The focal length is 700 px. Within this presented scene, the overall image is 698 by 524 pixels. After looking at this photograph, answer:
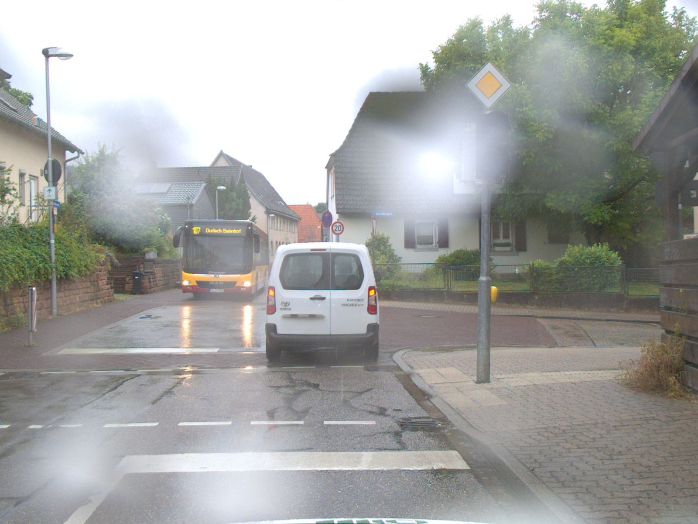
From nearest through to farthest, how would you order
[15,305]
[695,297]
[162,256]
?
[695,297] < [15,305] < [162,256]

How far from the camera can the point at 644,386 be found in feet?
25.3

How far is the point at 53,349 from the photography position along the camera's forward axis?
12272 millimetres

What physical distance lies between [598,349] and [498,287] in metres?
14.1

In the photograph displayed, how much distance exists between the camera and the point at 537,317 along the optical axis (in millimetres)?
19553

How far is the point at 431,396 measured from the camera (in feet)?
26.5

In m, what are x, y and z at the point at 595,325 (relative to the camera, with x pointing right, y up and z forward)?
(6.02, -1.48, 17.35)

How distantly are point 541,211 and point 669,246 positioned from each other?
82.6 feet

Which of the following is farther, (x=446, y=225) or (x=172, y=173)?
(x=172, y=173)

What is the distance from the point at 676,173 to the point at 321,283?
4.96m

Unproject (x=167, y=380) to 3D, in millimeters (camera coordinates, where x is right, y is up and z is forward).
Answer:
(-2365, -1475, 9132)

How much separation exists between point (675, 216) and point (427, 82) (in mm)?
3246

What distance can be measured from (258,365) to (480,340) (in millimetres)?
5600

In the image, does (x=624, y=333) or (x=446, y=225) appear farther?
(x=446, y=225)

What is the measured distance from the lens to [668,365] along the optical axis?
7598 millimetres

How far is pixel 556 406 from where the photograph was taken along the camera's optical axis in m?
7.15

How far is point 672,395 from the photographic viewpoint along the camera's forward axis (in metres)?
7.26

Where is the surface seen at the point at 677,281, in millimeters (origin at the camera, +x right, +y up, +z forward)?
(3591, -204, 7775)

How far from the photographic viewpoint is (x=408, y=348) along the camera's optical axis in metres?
12.5

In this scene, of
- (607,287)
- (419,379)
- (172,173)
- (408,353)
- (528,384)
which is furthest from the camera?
(172,173)

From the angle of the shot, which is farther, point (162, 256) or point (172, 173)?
point (172, 173)

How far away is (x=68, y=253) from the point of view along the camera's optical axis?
60.2ft

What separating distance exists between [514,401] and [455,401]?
63 cm
